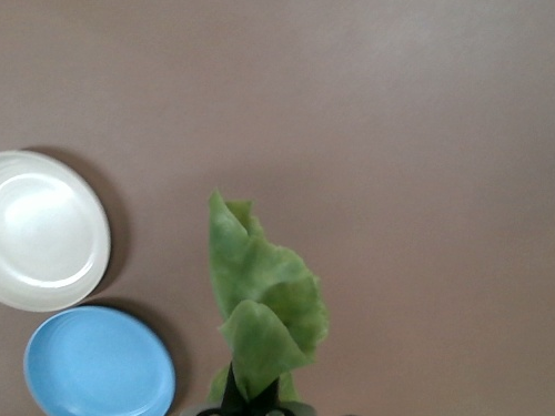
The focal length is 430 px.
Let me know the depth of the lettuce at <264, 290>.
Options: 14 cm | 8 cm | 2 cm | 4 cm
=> 14 cm
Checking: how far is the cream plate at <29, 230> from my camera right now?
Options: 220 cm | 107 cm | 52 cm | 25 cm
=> 52 cm
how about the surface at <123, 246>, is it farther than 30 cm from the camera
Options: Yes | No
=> Yes
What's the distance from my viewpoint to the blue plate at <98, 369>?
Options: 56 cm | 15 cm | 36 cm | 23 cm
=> 56 cm
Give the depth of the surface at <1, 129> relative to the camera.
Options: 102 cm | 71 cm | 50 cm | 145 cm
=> 50 cm
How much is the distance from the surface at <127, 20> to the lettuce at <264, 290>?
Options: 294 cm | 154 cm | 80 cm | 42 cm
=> 42 cm
